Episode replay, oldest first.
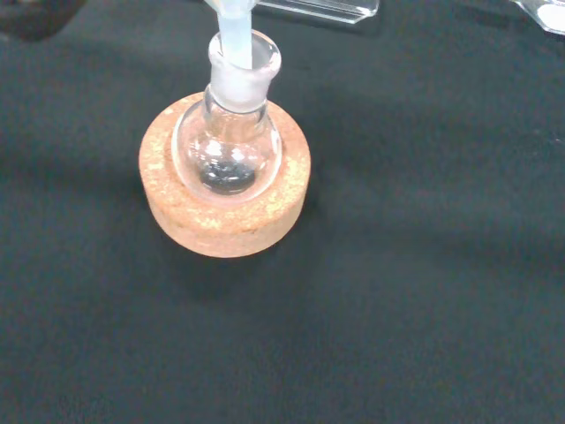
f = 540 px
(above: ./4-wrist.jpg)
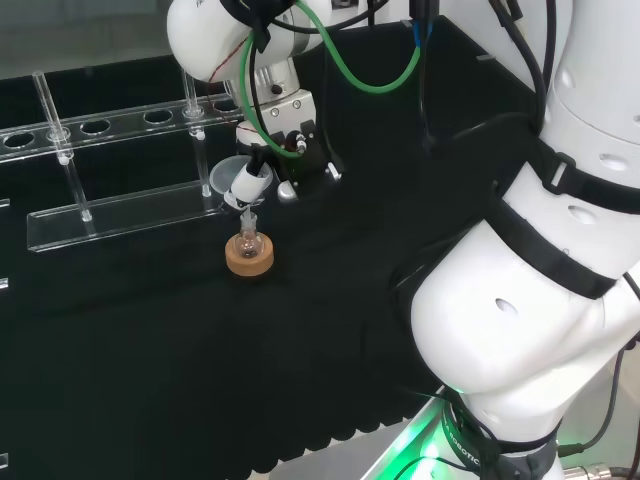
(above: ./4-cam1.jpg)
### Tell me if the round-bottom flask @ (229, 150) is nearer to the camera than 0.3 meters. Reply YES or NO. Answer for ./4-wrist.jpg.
YES.

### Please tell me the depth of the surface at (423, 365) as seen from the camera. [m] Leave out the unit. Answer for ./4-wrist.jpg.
0.238

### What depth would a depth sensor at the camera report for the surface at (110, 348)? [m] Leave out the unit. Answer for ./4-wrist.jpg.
0.227

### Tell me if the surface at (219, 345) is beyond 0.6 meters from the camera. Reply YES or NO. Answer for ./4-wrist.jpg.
NO.

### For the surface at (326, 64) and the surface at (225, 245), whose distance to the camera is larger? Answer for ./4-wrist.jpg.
surface at (326, 64)

